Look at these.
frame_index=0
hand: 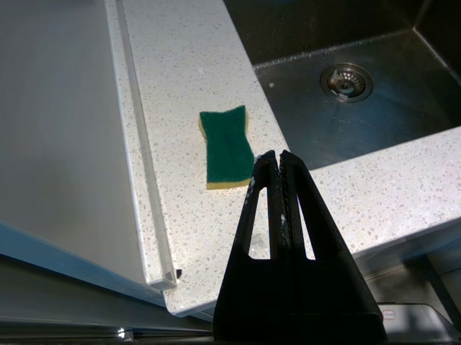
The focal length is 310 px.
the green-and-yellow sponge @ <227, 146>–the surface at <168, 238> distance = 0.121 meters
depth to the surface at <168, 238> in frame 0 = 0.323 meters
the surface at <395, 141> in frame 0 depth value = 0.616 meters
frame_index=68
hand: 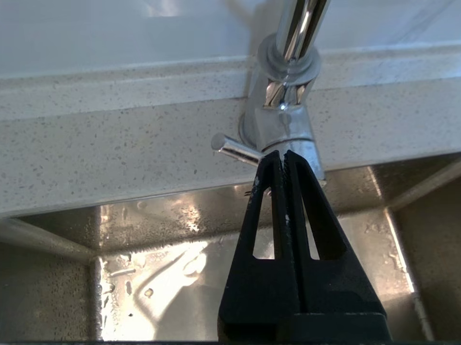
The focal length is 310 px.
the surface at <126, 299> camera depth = 0.476 meters
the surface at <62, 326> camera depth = 0.384 meters
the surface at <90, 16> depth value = 0.237 meters
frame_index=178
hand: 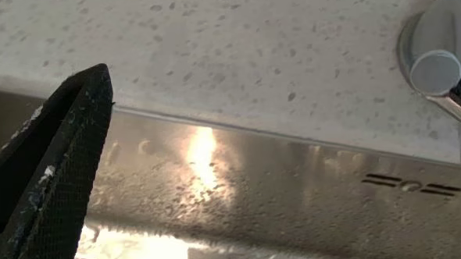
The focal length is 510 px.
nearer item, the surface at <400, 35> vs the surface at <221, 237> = the surface at <400, 35>
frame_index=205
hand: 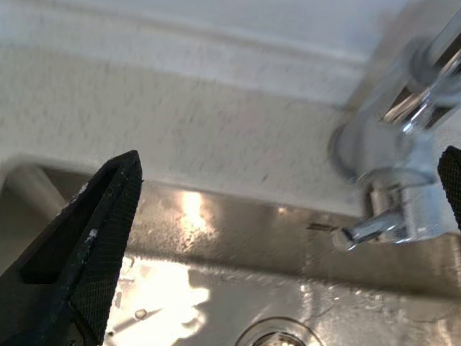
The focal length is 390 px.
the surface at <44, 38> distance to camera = 0.330 meters
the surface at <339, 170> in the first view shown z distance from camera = 0.345 meters
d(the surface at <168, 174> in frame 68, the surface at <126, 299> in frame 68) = 0.256 meters
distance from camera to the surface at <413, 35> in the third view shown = 0.247 meters
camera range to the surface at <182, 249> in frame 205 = 0.464 meters
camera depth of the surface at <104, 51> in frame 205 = 0.335 meters
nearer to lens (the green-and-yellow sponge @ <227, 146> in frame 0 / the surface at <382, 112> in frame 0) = the green-and-yellow sponge @ <227, 146> in frame 0
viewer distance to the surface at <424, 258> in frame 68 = 0.445 meters
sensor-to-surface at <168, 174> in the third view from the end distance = 0.327 meters
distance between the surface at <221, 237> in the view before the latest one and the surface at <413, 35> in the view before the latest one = 0.242 meters
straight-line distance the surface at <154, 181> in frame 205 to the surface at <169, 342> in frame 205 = 0.240 meters
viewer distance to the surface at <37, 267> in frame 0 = 0.171 meters
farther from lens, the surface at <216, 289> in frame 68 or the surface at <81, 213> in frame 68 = the surface at <216, 289> in frame 68
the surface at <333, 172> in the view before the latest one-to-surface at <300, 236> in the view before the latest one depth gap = 0.114 meters
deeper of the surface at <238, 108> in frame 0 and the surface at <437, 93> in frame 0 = the surface at <437, 93> in frame 0
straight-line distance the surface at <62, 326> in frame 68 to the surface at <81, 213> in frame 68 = 0.158 meters
